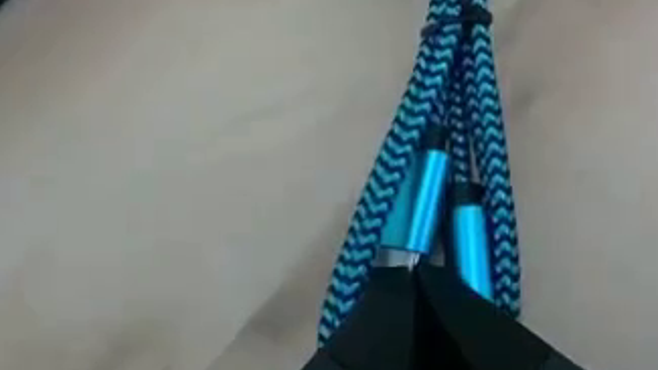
the spot at pixel x=573, y=278 depth (from camera)	0.103m
camera-to-spot at pixel x=55, y=243 distance	0.121m
the spot at pixel x=286, y=348 z distance from camera	0.108m
